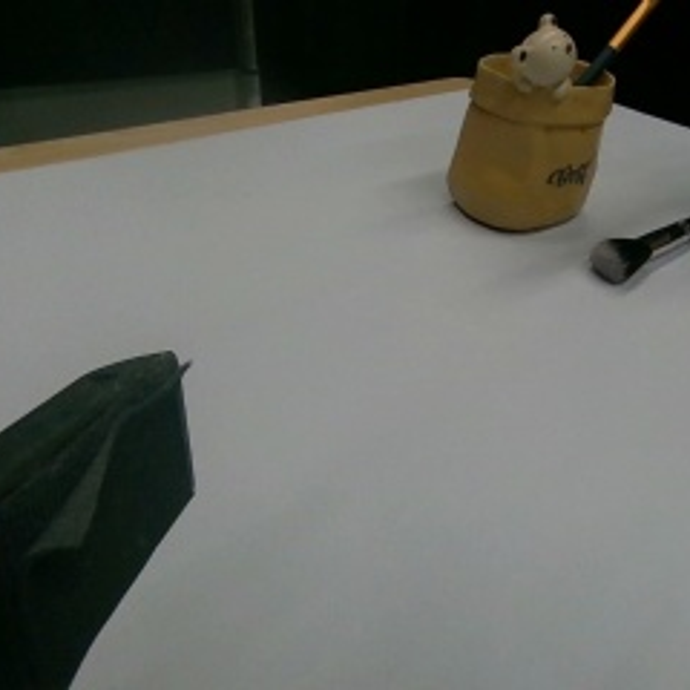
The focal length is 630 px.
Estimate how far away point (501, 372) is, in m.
0.249
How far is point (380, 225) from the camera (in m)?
0.341
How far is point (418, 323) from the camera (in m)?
0.270
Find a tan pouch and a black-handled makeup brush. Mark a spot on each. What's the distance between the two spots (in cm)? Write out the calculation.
Tan pouch: pixel (521, 171), depth: about 32.3 cm
Black-handled makeup brush: pixel (619, 257), depth: about 30.4 cm
Gap across the image: about 6.5 cm
Depth gap = 32.3 - 30.4 = 1.9 cm
Straight-line distance = sqrt(gap across the image^2 + depth gap^2) = sqrt(6.5^2 + 1.9^2) = 6.8 cm
